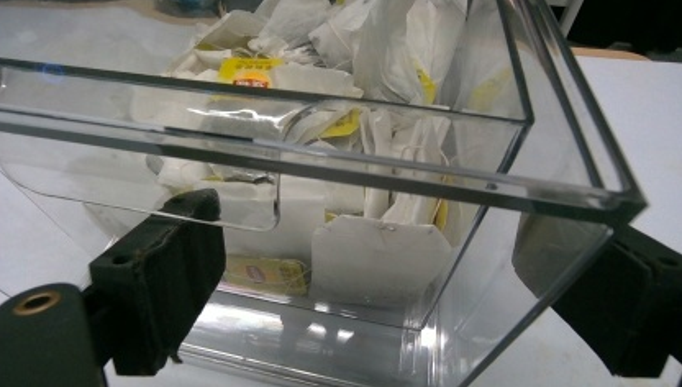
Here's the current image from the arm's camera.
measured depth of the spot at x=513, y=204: 1.5 in
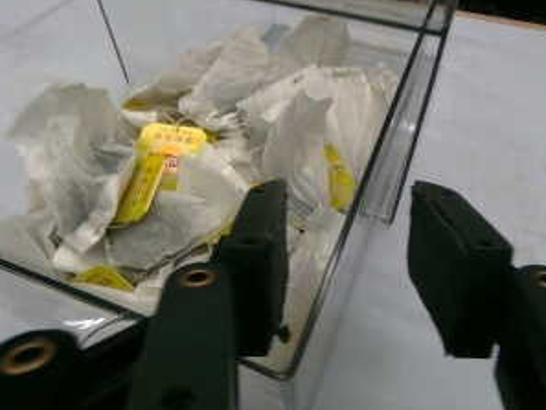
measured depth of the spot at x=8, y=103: 12.1 in
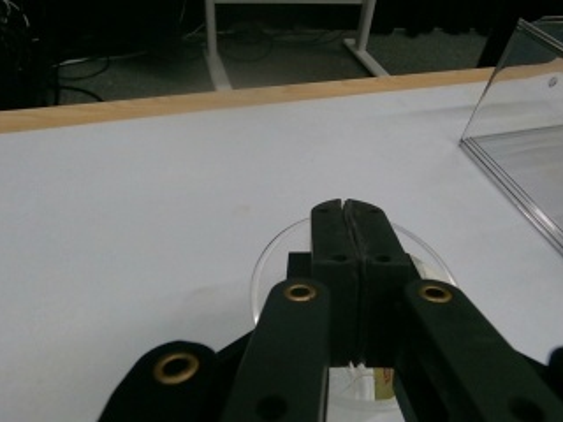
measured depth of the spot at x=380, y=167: 12.3 in
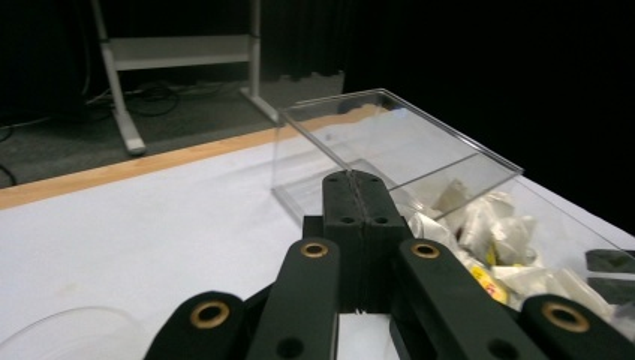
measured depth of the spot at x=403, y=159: 16.1 in
